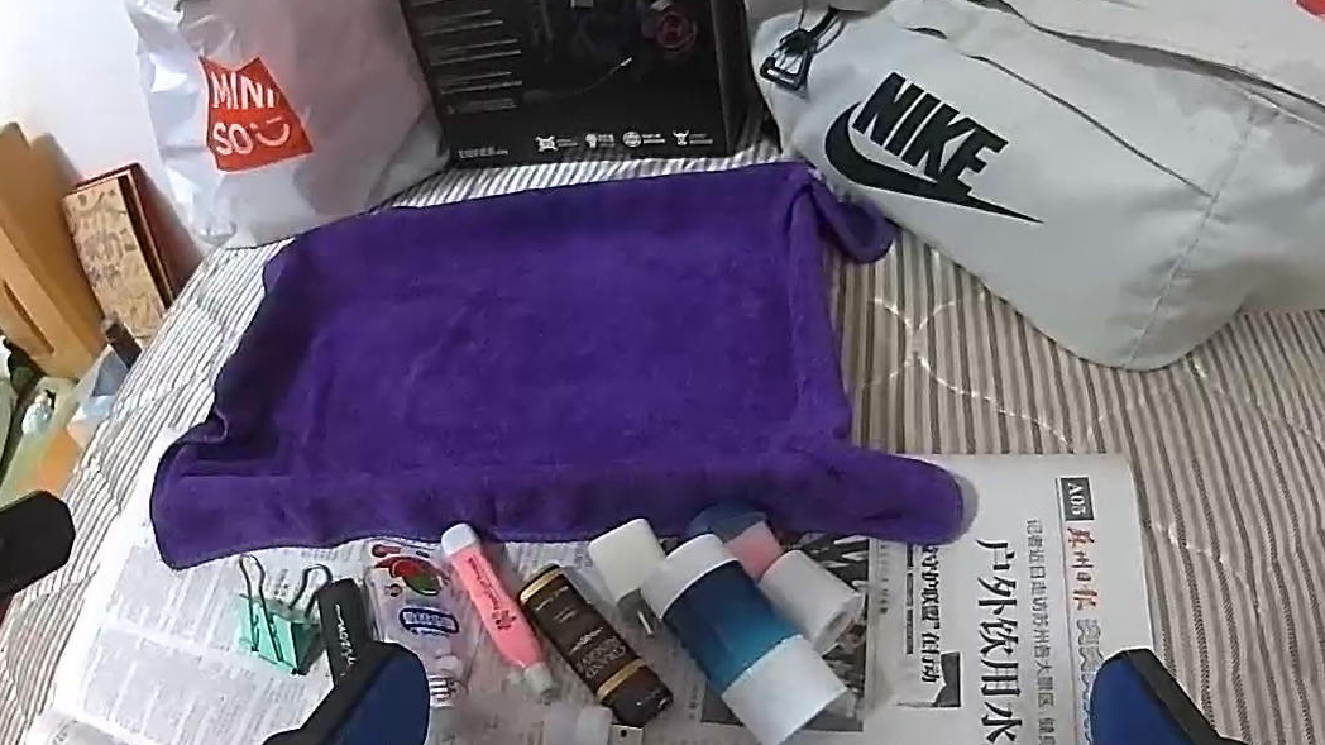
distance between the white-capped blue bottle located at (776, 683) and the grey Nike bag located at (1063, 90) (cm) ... 27
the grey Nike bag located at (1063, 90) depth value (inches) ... 12
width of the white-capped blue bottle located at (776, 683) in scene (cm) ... 3
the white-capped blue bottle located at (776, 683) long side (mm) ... 74
